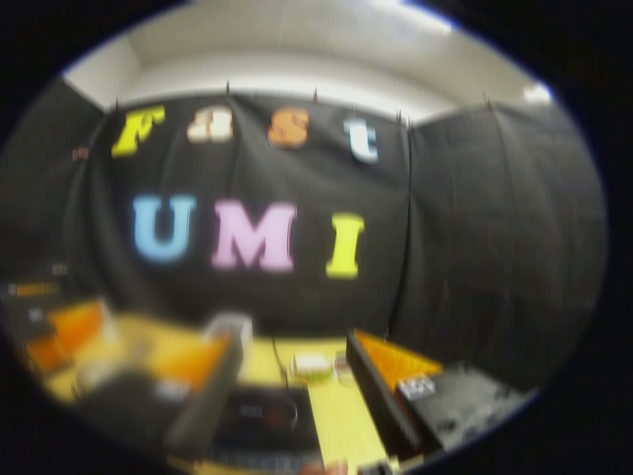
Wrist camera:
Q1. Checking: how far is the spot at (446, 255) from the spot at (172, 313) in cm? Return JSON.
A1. {"estimate_cm": 130.1}

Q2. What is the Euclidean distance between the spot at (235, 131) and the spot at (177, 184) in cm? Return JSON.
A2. {"estimate_cm": 39.9}

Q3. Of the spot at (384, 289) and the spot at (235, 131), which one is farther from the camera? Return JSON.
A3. {"estimate": "spot at (384, 289)"}

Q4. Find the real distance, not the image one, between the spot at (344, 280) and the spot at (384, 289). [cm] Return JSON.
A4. {"estimate_cm": 23.6}

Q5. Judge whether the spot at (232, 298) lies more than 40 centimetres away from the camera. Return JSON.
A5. {"estimate": true}

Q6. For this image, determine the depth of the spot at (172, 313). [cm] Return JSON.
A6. {"estimate_cm": 75.5}

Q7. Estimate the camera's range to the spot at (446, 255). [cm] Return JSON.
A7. {"estimate_cm": 85.9}

